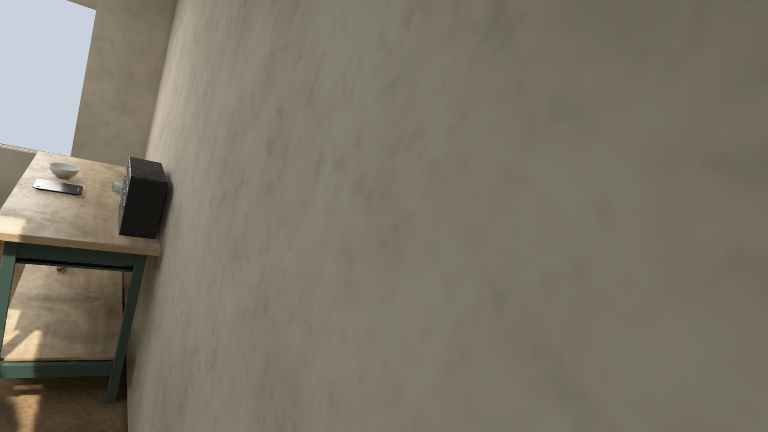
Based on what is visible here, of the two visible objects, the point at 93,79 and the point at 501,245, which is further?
the point at 93,79

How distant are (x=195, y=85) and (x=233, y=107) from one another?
865mm

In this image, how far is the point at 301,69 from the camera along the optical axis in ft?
3.31

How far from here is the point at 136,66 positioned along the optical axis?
11.858 ft

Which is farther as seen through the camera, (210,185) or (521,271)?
(210,185)

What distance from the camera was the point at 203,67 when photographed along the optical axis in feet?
6.83

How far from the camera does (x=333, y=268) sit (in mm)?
739

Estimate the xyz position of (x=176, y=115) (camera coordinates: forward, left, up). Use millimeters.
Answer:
(2586, 1162, 563)

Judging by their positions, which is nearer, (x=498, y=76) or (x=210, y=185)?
(x=498, y=76)

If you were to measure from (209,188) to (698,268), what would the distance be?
1.52 metres

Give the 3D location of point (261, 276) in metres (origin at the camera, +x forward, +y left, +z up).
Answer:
(1.015, 0.269, -0.133)

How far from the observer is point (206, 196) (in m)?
1.61

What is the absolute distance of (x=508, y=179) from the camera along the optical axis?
0.46 meters

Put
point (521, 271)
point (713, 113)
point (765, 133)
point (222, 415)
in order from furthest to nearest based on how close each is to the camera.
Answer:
1. point (222, 415)
2. point (521, 271)
3. point (713, 113)
4. point (765, 133)

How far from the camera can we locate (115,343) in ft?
8.11

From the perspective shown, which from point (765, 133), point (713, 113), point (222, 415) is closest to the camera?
point (765, 133)

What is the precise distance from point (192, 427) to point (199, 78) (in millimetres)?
1515

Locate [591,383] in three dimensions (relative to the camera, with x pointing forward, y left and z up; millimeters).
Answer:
(356, -160, -129)

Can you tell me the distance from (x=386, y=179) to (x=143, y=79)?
3718 mm

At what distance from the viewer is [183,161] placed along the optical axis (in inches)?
84.13

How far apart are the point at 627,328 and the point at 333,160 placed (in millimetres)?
563

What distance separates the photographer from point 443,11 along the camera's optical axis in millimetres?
597

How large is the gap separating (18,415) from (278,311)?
2.09m
